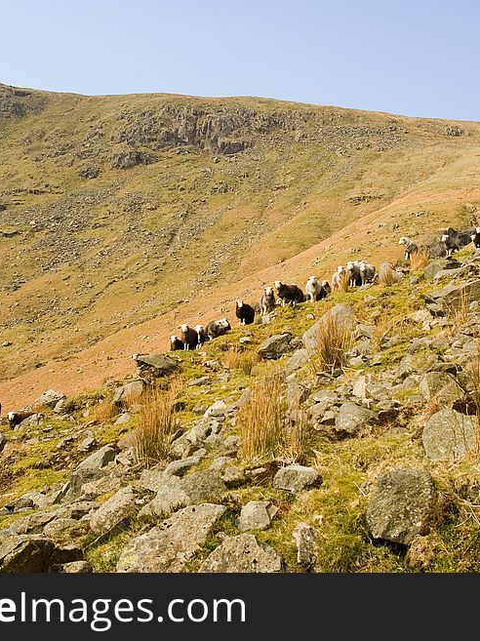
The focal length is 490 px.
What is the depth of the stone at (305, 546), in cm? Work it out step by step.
Edge pixels: (305, 522), (307, 569)
Real size ≈ 32.5 cm
Size in the image = √((307 − 305)² + (569 − 522)²) = 47 px
Distance = focal length × real size / size in the image = 490 × 32.5 / 47 = 338.8 cm
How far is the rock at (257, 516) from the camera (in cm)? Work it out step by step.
Edge pixels: (237, 517), (275, 516)
Real size ≈ 29.8 cm
Size in the image = √((275 − 237)² + (517 − 516)²) = 38 px
Distance = focal length × real size / size in the image = 490 × 29.8 / 38 = 384.3 cm
